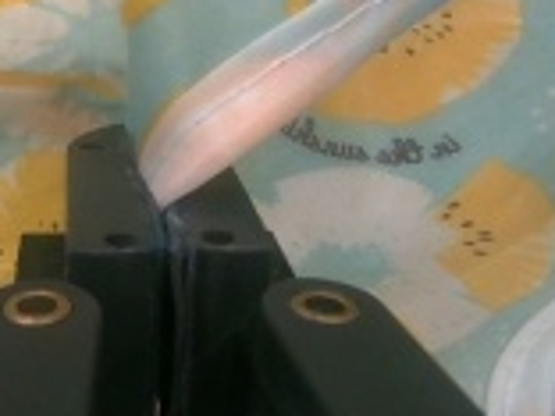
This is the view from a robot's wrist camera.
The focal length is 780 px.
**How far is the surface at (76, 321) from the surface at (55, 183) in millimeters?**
57

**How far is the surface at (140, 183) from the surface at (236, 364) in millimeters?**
30

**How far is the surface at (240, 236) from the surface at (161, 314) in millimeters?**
13

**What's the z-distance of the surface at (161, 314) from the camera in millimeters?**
90

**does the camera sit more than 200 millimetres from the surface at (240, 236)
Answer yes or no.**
no

